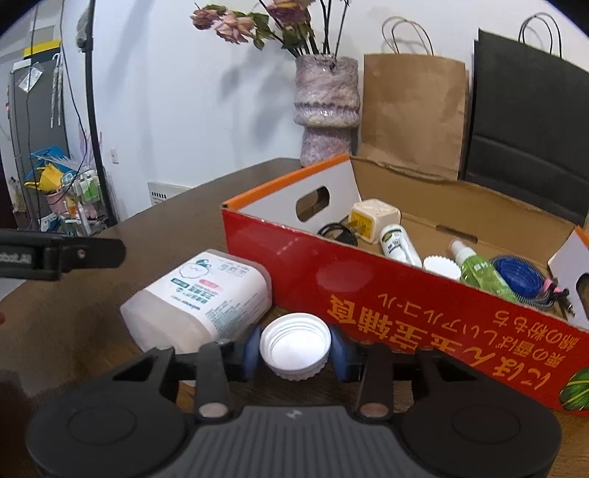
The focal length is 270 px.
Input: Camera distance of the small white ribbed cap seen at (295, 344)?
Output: 12.7 centimeters.
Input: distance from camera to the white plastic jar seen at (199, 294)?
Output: 14.9 centimeters.
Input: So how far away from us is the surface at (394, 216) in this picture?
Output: 27.3 centimeters.
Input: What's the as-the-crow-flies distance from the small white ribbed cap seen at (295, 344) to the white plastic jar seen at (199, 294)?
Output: 6.2 centimeters.
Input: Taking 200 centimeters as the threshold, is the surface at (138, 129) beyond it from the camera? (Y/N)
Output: N.
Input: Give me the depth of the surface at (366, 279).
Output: 14.3 centimeters.
